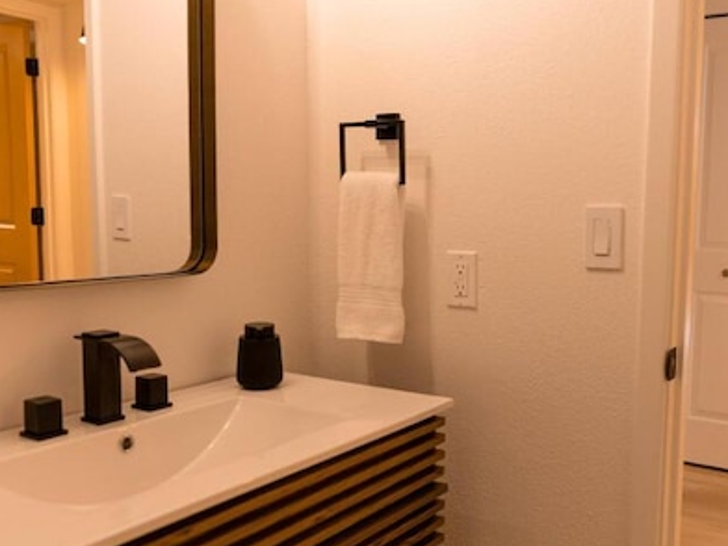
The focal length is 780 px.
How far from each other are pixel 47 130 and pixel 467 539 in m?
1.18

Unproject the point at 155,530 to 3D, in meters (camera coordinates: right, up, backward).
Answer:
(-0.26, -0.32, -0.98)

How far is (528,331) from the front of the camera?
1.60 m

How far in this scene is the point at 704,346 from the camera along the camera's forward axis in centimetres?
362

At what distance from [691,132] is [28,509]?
1.27 metres

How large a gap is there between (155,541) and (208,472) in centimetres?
16

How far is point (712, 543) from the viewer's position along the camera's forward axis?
9.34 ft

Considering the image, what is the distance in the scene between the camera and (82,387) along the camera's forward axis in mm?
1440

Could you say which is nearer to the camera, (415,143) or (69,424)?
(69,424)

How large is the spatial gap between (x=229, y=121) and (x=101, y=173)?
33cm

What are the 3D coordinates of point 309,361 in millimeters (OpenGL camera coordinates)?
(-133, -219, -1947)

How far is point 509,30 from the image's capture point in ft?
5.24

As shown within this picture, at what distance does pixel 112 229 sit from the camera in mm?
1520

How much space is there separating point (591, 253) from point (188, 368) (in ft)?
2.82

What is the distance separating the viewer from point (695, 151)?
1.47 meters

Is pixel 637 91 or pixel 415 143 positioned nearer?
pixel 637 91

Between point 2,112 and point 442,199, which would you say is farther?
point 442,199

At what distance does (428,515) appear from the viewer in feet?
4.96

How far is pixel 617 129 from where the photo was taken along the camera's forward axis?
1476 mm

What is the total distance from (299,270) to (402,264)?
1.05ft

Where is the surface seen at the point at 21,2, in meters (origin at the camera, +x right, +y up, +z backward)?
(-0.56, 0.45, -1.37)
